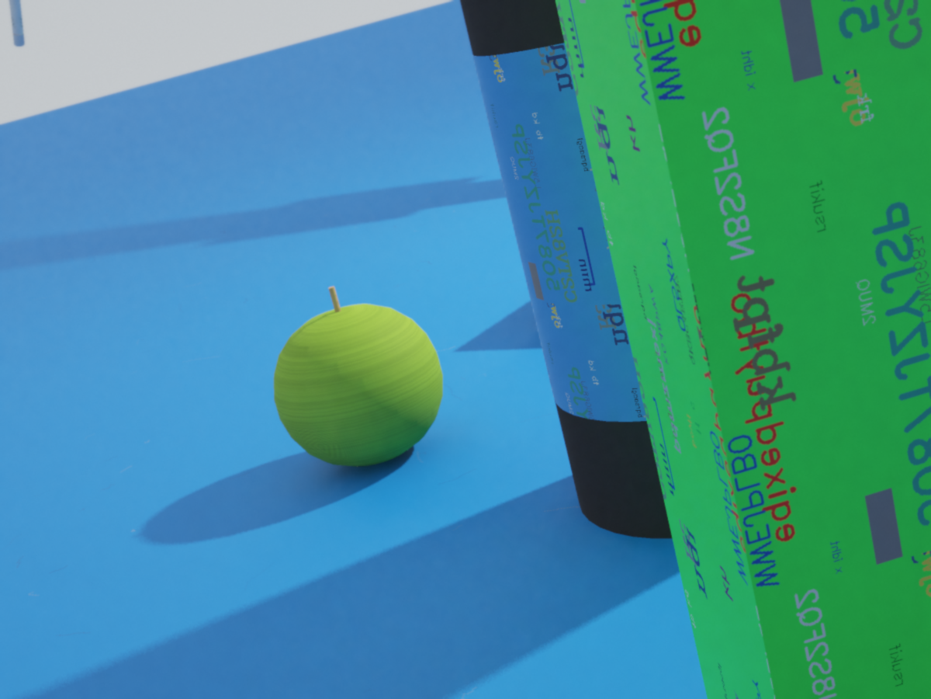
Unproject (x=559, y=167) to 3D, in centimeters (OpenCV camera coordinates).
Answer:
(2.7, -5.3, 39.2)

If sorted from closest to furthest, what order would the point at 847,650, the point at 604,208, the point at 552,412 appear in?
the point at 847,650 → the point at 604,208 → the point at 552,412

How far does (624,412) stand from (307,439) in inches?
6.34

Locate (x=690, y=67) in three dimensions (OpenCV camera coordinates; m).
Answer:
(0.036, -0.045, 0.216)

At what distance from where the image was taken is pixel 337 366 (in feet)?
1.689

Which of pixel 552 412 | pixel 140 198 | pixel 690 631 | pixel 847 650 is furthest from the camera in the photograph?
pixel 140 198

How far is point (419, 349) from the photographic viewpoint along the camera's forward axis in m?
0.529

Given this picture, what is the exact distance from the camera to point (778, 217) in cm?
22.5

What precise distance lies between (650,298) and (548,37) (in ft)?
0.482

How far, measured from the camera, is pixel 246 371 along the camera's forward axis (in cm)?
73.4

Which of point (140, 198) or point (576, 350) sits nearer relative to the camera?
point (576, 350)

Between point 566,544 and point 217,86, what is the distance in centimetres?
327.9

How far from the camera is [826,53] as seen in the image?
219 millimetres

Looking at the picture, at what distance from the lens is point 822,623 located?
0.804 ft

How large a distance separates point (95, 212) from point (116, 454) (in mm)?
996

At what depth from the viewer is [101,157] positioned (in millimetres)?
2308

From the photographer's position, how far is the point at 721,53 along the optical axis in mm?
216

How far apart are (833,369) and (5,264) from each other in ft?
4.070

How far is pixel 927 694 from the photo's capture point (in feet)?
0.829

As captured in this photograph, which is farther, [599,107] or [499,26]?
[499,26]

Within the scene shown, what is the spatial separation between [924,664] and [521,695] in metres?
0.130

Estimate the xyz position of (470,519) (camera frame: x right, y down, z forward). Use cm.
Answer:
(0.2, 5.9, 47.2)
